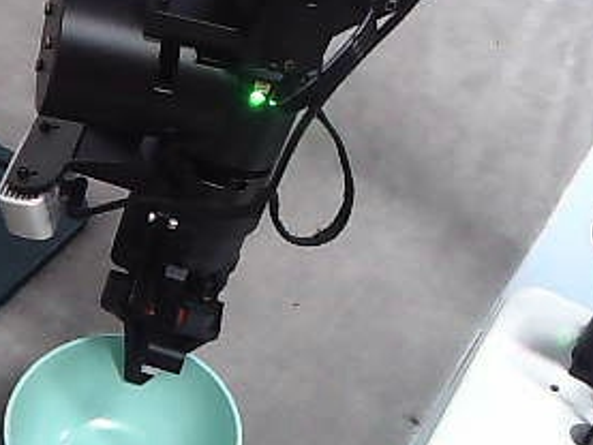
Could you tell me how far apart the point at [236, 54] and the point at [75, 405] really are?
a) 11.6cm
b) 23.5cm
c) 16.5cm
b) 23.5cm
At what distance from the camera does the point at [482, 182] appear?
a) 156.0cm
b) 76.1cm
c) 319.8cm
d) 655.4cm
b) 76.1cm
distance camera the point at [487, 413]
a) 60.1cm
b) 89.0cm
a) 60.1cm
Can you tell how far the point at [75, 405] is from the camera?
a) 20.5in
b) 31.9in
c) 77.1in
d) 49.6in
a) 20.5in
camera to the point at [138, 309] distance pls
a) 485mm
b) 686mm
a) 485mm
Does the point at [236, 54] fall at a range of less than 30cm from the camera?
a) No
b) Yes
a) No
